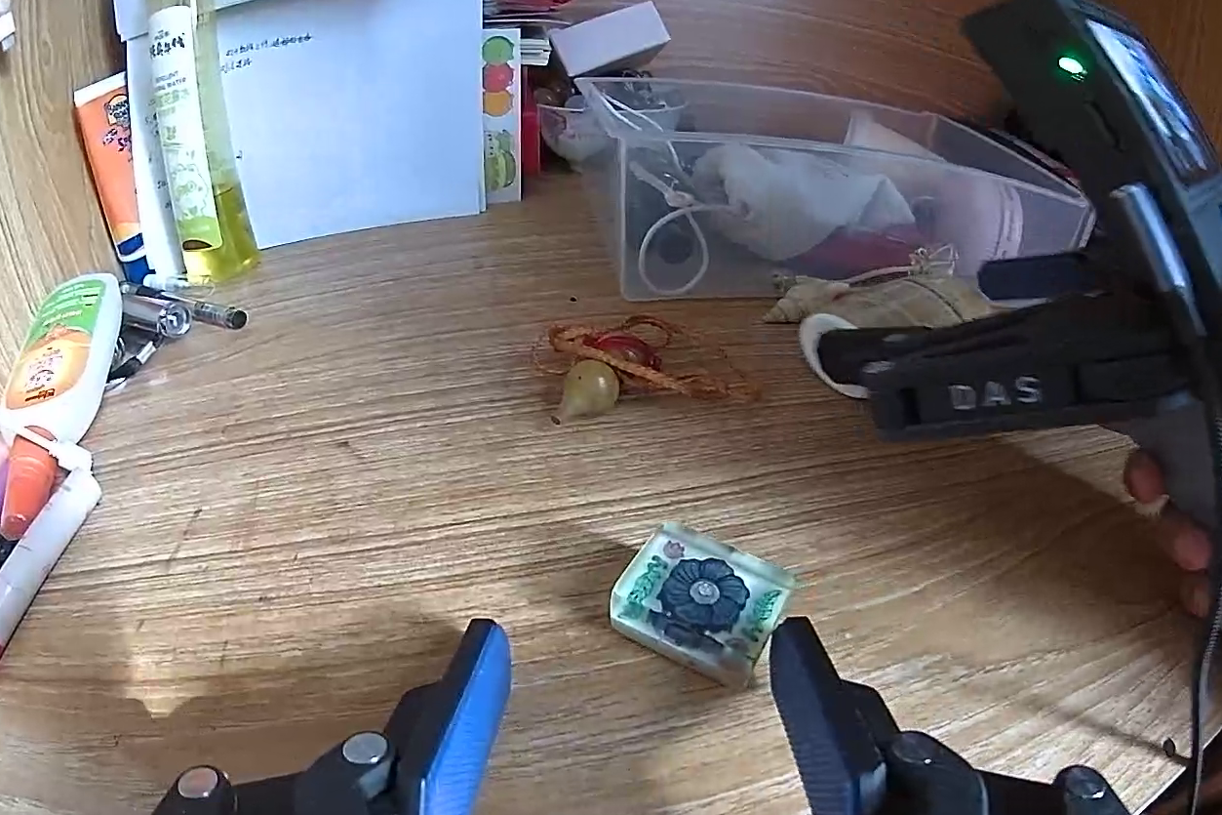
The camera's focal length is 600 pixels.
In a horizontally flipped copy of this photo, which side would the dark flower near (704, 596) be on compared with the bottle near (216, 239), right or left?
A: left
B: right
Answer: A
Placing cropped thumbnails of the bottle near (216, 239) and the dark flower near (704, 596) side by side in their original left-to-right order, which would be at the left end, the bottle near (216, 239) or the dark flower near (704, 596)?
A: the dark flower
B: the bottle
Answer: B
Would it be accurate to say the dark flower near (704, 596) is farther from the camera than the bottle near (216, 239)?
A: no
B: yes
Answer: A
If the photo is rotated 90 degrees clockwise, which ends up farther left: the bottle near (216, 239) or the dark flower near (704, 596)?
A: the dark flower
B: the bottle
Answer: A
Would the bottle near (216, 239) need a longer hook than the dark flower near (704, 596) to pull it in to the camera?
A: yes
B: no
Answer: A
